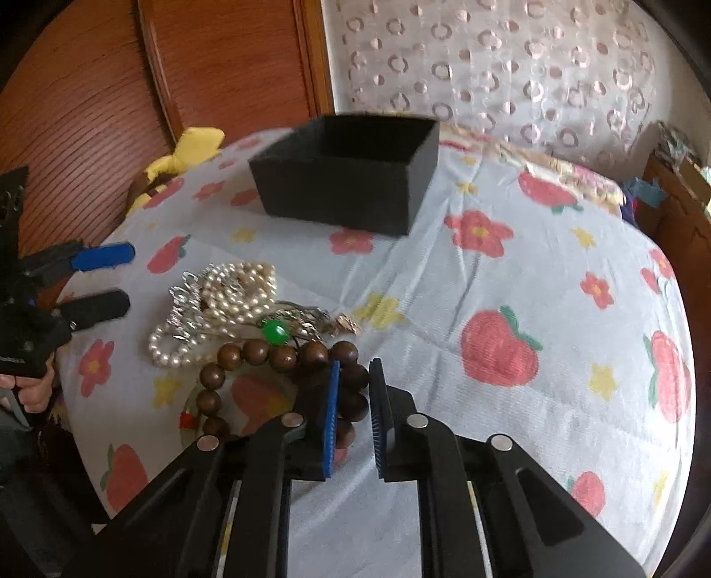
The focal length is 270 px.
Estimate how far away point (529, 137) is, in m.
1.349
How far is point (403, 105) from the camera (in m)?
1.659
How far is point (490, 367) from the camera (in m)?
0.127
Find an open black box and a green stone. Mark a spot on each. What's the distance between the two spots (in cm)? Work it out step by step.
Open black box: at (350, 170), depth ≈ 16.0 cm
Green stone: at (275, 333), depth ≈ 13.2 cm
Gap across the image ≈ 10.5 cm
Depth gap = 16.0 − 13.2 = 2.8 cm
Distance = √(gap across the image² + depth gap²) = √(10.5² + 2.8²) = 10.9 cm
